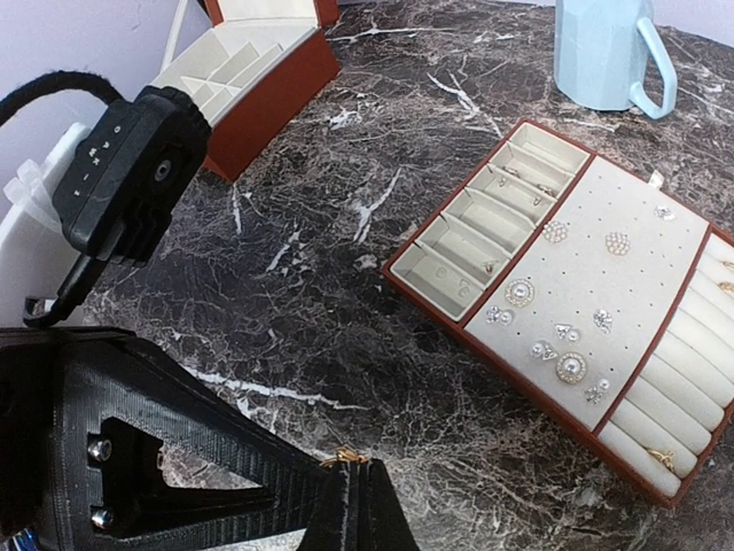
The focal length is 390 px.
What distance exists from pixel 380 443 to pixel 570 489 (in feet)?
0.36

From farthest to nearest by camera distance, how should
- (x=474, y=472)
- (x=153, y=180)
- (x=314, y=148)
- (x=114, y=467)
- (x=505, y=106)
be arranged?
(x=314, y=148), (x=505, y=106), (x=474, y=472), (x=153, y=180), (x=114, y=467)

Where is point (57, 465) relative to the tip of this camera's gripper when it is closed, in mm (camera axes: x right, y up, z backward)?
(-76, 4, 22)

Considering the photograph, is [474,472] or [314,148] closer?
[474,472]

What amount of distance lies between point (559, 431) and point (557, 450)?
11 millimetres

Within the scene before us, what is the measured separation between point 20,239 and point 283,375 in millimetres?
191

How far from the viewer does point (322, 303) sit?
0.27 meters

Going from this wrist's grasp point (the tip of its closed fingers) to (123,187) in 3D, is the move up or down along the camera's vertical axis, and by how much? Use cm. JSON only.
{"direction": "up", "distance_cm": 7.5}

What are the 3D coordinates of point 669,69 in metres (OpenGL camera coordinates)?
(0.217, 0.143, -0.186)

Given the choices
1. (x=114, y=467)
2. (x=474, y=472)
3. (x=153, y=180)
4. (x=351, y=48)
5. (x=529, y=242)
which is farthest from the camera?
(x=351, y=48)

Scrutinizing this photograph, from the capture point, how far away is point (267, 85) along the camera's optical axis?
33.5cm

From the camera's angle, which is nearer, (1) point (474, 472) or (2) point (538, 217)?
(1) point (474, 472)

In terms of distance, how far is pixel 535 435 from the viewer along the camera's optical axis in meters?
0.18

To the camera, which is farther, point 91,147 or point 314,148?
point 314,148

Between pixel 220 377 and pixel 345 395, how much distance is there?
98 millimetres

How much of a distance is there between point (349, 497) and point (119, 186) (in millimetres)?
94

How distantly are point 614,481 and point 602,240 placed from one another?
13.4 cm

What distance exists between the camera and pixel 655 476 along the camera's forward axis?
0.440 feet

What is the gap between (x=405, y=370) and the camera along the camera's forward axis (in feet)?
0.74

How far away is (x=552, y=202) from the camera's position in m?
0.22

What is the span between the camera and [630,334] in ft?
0.55

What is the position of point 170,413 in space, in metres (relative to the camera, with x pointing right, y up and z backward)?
(-0.045, -0.033, -0.083)

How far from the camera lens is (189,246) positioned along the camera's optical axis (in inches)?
13.48

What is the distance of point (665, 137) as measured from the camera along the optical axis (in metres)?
0.23

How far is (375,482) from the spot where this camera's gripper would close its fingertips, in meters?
0.02

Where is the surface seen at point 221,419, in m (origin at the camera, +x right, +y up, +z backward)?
(-0.036, -0.038, -0.097)

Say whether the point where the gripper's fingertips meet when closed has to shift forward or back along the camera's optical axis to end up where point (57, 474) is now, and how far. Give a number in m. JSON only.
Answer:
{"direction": "back", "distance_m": 0.023}
